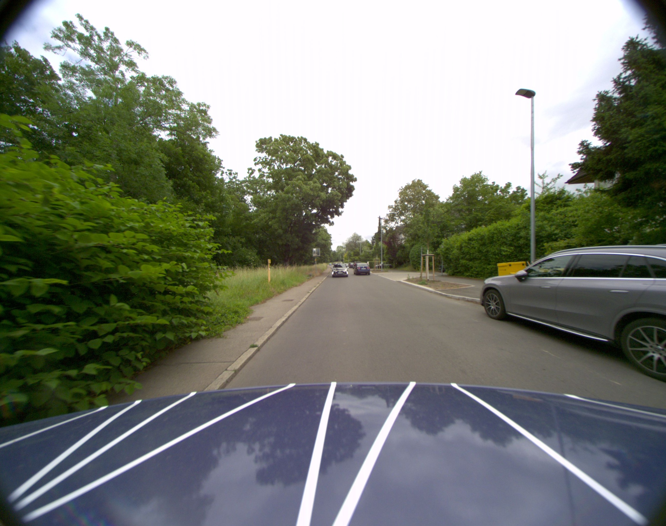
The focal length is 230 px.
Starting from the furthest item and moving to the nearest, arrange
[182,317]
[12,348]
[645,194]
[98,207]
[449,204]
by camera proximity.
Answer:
[449,204], [645,194], [182,317], [98,207], [12,348]

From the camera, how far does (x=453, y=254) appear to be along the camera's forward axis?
19871 mm

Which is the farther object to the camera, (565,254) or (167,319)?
(565,254)

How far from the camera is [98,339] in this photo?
232cm

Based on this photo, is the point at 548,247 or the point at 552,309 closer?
the point at 552,309

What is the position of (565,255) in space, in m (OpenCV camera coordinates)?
(8.51, -0.38, 8.63)

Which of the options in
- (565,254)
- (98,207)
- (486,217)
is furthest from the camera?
(486,217)

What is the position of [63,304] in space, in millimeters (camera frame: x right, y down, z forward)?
(-2469, 359, 2130)

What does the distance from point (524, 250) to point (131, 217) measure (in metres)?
17.6

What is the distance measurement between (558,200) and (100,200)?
844 inches

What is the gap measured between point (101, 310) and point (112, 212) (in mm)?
1115

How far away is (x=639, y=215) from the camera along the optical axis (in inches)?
243

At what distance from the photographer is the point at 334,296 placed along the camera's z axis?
1155 centimetres

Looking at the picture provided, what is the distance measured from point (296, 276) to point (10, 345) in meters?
19.0

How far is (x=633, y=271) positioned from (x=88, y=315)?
640 centimetres

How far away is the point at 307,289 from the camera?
13959mm

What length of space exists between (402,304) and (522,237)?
8587 millimetres

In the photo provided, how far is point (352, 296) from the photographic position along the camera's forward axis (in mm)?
11241

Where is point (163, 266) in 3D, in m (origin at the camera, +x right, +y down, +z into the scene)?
(-2.28, 0.01, 3.11)

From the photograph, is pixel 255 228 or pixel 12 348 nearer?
pixel 12 348

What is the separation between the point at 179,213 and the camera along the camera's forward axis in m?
15.1

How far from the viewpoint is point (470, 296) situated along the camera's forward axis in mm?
9711

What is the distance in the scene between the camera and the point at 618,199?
19.4 feet
